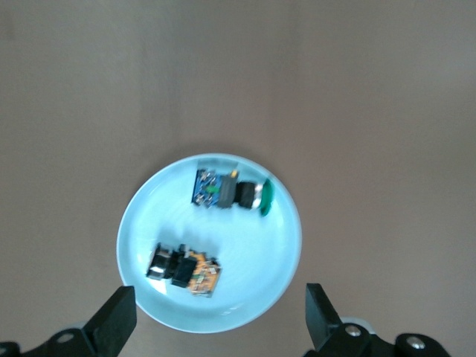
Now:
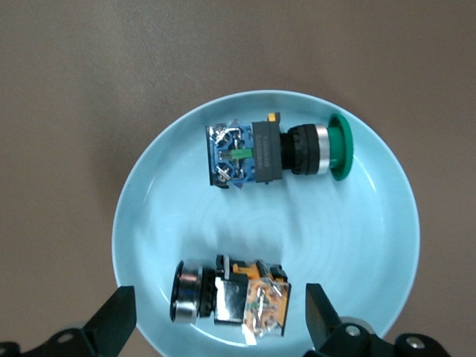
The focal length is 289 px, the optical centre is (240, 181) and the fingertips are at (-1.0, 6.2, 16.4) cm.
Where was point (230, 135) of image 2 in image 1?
[209, 178]
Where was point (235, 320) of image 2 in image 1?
[184, 283]
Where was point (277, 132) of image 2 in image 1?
[235, 182]
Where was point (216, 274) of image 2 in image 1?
[180, 254]
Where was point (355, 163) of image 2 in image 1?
[271, 209]
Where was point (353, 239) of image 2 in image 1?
[263, 251]
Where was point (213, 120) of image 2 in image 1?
[201, 165]
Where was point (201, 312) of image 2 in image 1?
[166, 275]
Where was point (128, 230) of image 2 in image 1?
[130, 217]
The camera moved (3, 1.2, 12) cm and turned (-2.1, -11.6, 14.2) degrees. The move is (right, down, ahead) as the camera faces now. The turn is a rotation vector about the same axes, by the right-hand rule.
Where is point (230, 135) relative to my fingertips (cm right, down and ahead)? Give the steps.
In image 1: (209, 178)
Lens distortion: small
With the camera's turn undone = (209, 178) rotated by (2.1, 11.6, -14.2) degrees = (266, 168)
Parallax in x = 266 − 230 = 36 px
Pixels from centre = 266 − 240 = 26 px
Depth = (focal length × move right − pixels from centre × move ahead) / parallax = (289 × 3 − 26 × 12) / 36 = (867 − 312) / 36 = 555 / 36 = 15.4 cm
Right of the camera = (x − centre x) × depth / focal length = (230 − 240) × 15.4 / 289 = -0.5 cm
Down from the camera = (y − centre y) × depth / focal length = (135 − 181) × 15.4 / 289 = -2.5 cm
Offset = (right, down, depth) − fingertips = (-0.5, -2.5, 15.4) − (-1.0, 6.2, 16.4) = (0.5, -8.7, -1.0) cm
Between the fingers? no
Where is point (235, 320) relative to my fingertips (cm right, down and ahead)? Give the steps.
In image 1: (184, 283)
Lens distortion: small
With the camera's turn undone = (184, 283) rotated by (2.1, 11.6, -14.2) degrees = (268, 274)
Parallax in y = 274 − 320 = -46 px
Pixels from centre = 274 − 181 = 93 px
Depth = (focal length × move down − pixels from centre × move ahead) / parallax = (289 × 1.2 − 93 × 12) / (-46) = (346.8 − 1116) / (-46) = -769.2 / (-46) = 16.7 cm
Right of the camera = (x − centre x) × depth / focal length = (235 − 240) × 16.7 / 289 = -0.3 cm
Down from the camera = (y − centre y) × depth / focal length = (320 − 181) × 16.7 / 289 = 8.0 cm
Offset = (right, down, depth) − fingertips = (-0.3, 8.0, 16.7) − (-1.0, 6.2, 16.4) = (0.7, 1.8, 0.3) cm
Between the fingers? no
